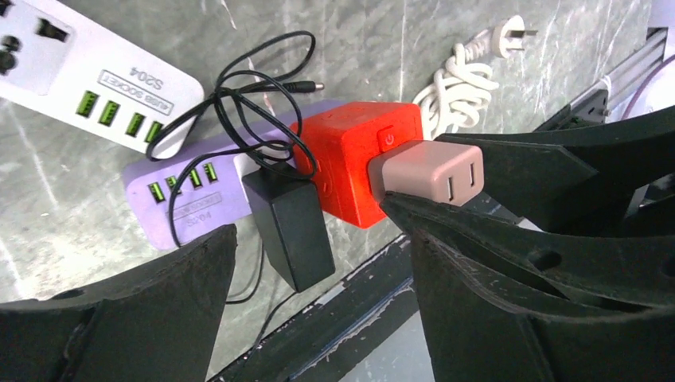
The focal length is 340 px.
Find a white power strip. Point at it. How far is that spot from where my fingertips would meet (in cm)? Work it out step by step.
Where the fingertips would meet: pixel (322, 233), depth: about 14.9 cm
White power strip: pixel (78, 75), depth: about 15.8 cm
Forward = object depth - fingertip depth = 15.8 - 14.9 = 0.9 cm
Right of the fingertips: about -11.4 cm
Down from the fingertips: about -7.2 cm
Distance = sqrt(forward^2 + right^2 + down^2) = sqrt(0.9^2 + (-11.4)^2 + (-7.2)^2) = 13.5 cm
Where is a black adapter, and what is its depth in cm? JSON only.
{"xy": [282, 196], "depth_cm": 18.6}
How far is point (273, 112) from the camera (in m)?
0.246
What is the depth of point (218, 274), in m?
0.126
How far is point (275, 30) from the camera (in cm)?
22.8
